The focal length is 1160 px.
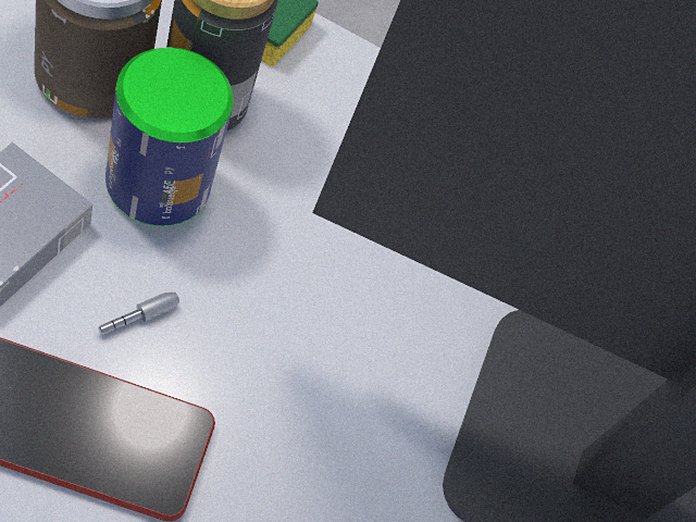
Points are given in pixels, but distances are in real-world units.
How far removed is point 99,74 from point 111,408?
229 mm

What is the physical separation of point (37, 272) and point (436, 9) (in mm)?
365

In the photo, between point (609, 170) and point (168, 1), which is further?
point (168, 1)

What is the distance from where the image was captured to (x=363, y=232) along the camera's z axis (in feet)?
2.226

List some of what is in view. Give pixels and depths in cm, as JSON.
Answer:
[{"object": "phone", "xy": [76, 427], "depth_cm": 71.1}, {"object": "box", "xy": [0, 226], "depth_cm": 74.4}, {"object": "plug", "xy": [144, 311], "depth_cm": 75.6}, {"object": "can", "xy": [166, 135], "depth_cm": 71.2}]

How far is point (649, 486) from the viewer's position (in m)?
0.739

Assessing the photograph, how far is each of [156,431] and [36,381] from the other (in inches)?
3.17

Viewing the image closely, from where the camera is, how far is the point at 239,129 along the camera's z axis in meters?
0.862

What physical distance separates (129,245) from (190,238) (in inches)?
1.67

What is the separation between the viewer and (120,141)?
2.430ft

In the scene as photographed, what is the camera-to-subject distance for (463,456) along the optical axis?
764 mm

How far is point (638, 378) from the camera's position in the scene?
0.828 metres

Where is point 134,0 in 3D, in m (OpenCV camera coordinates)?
(-0.137, -0.167, 0.741)

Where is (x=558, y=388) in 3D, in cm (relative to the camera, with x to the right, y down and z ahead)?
(14.7, 8.9, 80.7)

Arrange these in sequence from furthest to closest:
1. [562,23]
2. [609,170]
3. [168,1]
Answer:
1. [168,1]
2. [609,170]
3. [562,23]

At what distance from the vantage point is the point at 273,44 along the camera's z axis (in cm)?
87.5

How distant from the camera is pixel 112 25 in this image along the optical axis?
0.748 metres
